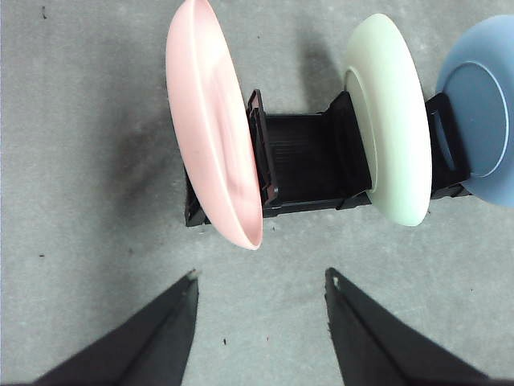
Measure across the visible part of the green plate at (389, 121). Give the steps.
Actual span ≈ 18.6 cm
Opposite edges: (368, 17), (412, 226)
Apparent span = √((412 - 368)² + (226 - 17)²) = 214 px
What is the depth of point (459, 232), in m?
0.472
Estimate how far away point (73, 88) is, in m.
0.368
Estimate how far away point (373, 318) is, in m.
0.088
